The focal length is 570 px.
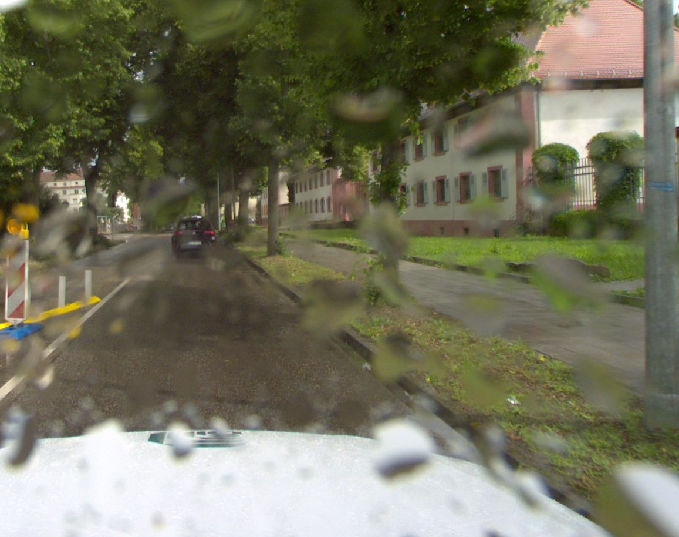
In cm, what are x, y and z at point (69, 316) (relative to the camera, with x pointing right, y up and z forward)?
(-365, -68, 720)

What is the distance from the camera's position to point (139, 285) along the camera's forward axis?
11.7m

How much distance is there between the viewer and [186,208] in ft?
67.1

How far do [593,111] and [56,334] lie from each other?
91.0ft

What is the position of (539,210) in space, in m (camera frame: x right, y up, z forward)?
(8.53, 2.69, 28.88)

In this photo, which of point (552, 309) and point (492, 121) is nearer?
point (552, 309)

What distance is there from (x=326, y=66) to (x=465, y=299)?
403 cm

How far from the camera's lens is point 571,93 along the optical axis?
28.8m

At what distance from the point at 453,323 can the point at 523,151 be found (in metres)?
22.9

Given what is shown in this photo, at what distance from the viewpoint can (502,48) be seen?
7551 mm

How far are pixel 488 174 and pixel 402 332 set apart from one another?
26157 mm

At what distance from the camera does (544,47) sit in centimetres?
752

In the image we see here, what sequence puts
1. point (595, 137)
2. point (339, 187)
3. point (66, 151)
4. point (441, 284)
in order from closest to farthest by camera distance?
point (441, 284)
point (66, 151)
point (595, 137)
point (339, 187)

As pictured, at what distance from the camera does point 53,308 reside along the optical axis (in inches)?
276

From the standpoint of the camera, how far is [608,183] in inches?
919

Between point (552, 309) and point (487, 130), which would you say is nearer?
point (552, 309)

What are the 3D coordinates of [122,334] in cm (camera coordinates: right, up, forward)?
(-279, -87, 700)

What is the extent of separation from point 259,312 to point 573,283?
5629 millimetres

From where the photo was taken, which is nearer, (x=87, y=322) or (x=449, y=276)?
(x=87, y=322)

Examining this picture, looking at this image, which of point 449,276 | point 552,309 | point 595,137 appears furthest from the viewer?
point 595,137

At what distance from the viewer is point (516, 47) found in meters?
7.61

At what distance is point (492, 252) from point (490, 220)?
1568cm

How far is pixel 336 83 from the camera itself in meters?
8.15
